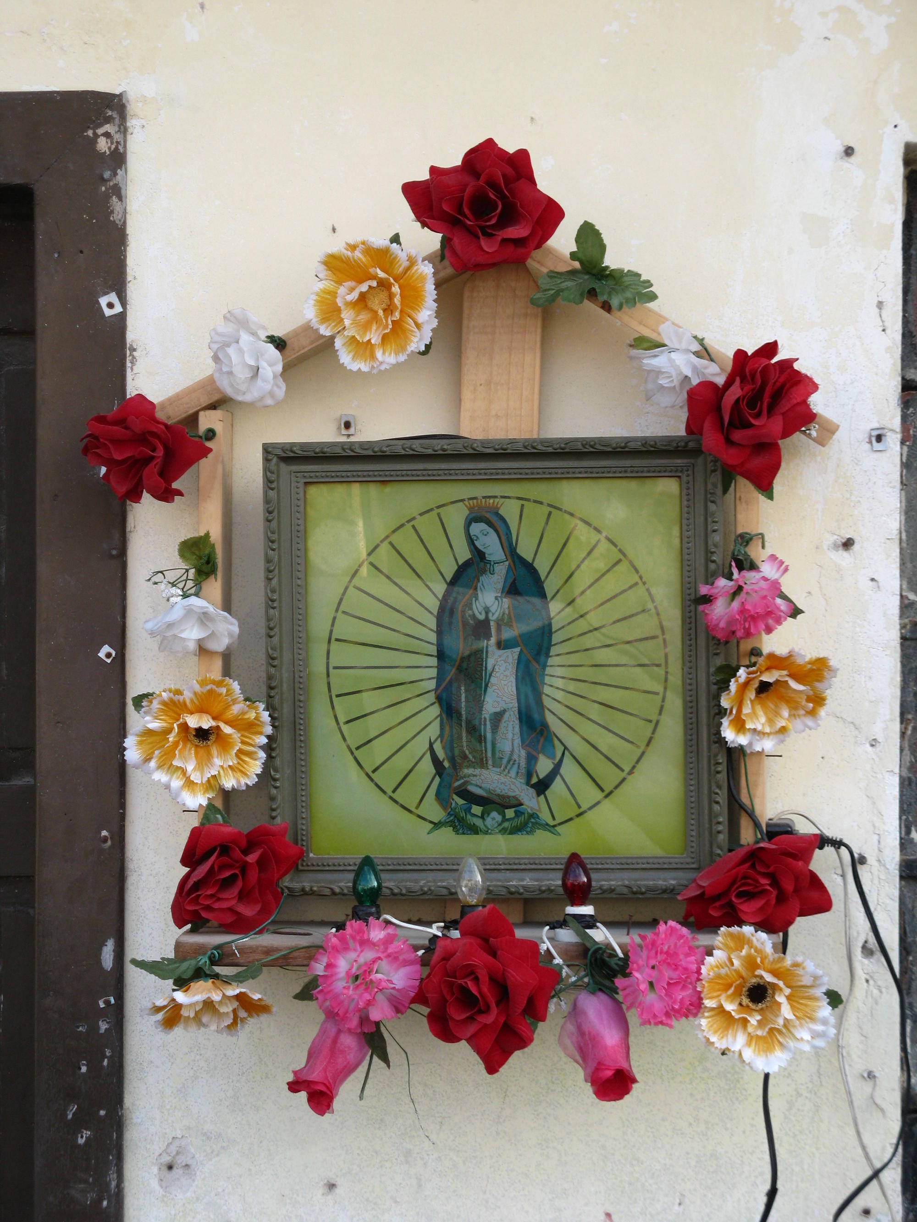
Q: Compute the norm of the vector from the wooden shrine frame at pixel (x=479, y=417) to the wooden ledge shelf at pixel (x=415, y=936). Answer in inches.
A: 16.6 inches
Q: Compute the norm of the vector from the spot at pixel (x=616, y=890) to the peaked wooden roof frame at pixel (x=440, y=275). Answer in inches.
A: 20.3 inches
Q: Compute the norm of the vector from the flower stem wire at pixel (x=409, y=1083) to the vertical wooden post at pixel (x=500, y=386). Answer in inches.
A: 22.8 inches
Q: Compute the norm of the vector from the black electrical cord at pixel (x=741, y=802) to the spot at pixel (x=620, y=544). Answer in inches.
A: 8.9 inches
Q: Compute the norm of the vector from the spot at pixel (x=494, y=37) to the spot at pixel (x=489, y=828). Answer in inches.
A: 26.1 inches
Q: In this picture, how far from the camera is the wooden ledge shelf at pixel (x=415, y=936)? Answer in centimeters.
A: About 94.4 centimeters.
